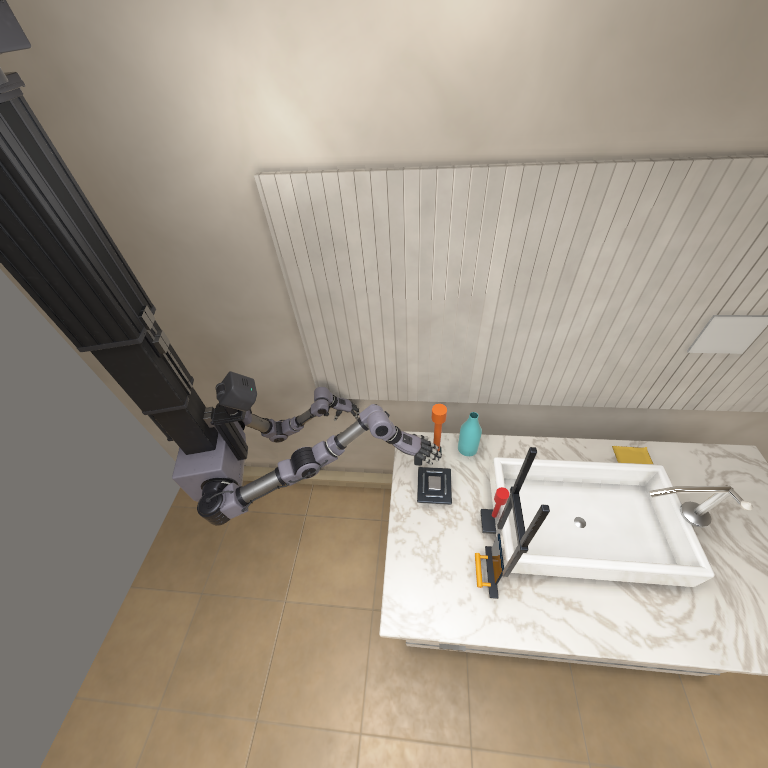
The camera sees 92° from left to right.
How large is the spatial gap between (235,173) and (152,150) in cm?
25.6

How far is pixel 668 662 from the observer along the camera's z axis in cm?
112.0

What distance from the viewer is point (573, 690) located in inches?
69.15

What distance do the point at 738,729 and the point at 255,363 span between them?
9.033 feet

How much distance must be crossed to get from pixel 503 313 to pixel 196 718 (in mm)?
2347

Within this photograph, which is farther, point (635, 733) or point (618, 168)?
point (635, 733)

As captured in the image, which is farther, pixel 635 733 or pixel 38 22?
pixel 635 733

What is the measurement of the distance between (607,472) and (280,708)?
1863mm

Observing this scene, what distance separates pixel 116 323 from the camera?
892 millimetres

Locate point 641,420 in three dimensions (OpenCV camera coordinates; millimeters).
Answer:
(1311, 186, 1878)

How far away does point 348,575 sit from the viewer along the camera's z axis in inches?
84.99

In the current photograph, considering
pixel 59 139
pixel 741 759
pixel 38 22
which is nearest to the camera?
pixel 38 22

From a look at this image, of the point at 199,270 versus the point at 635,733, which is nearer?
the point at 199,270

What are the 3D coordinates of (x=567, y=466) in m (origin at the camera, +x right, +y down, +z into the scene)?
(0.715, 0.321, 1.438)

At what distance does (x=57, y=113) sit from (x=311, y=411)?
4.298ft

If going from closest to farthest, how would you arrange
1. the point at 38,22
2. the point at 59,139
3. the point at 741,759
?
the point at 38,22 → the point at 59,139 → the point at 741,759

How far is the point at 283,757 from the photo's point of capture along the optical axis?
1661 millimetres

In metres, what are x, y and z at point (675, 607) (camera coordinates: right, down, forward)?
(0.959, 0.735, 1.213)

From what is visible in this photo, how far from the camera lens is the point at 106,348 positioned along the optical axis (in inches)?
36.81

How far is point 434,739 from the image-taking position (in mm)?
1672

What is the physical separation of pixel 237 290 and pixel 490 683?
217.0cm

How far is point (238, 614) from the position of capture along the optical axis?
2.056 m

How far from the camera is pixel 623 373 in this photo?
161.5cm
